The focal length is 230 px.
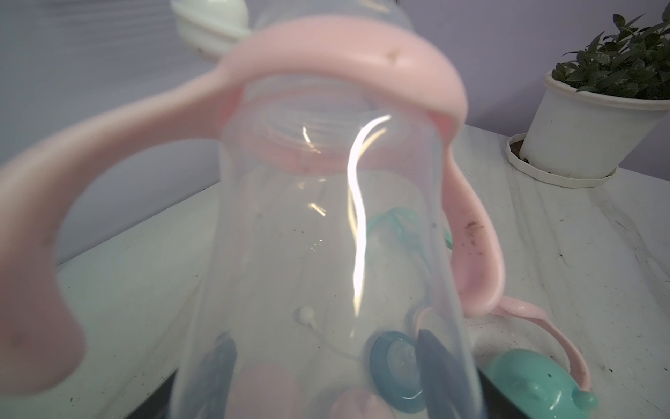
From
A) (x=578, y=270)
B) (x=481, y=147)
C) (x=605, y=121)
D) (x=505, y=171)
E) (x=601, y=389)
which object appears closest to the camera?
(x=601, y=389)

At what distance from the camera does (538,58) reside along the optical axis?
1.640 ft

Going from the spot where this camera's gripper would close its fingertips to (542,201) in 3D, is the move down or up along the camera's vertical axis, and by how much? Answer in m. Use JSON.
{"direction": "up", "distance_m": 0.058}

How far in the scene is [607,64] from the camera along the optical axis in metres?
0.341

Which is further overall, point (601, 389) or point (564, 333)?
point (564, 333)

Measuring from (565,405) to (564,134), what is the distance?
0.385m

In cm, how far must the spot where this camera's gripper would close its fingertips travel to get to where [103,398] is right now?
30.1

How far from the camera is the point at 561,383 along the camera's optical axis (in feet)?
0.601

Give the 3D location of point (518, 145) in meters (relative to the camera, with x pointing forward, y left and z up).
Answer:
(0.507, -0.408, 0.123)

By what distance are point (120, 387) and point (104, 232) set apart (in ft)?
0.922

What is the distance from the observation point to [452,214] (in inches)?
3.07

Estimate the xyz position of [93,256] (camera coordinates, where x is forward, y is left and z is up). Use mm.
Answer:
(370, 371, -73)

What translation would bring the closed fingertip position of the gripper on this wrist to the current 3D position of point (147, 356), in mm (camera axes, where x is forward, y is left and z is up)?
(169, 204, -107)

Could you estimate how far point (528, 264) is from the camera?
31.3 cm

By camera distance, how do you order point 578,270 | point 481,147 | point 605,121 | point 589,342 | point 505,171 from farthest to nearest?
point 481,147 → point 505,171 → point 605,121 → point 578,270 → point 589,342

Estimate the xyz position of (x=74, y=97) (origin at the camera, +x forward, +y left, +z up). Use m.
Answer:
(0.324, 0.351, 0.141)

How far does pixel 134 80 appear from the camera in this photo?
1.181ft

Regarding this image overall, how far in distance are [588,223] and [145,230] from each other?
709 millimetres

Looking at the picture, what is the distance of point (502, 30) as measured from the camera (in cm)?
51.8

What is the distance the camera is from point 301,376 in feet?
0.557

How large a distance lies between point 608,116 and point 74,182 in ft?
1.805

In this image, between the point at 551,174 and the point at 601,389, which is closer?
the point at 601,389

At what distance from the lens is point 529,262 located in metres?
0.315

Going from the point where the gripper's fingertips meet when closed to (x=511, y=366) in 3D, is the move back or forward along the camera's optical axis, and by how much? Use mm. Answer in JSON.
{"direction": "forward", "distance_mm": 107}

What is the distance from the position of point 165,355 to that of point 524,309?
0.373 meters

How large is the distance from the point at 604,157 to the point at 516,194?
0.132 meters
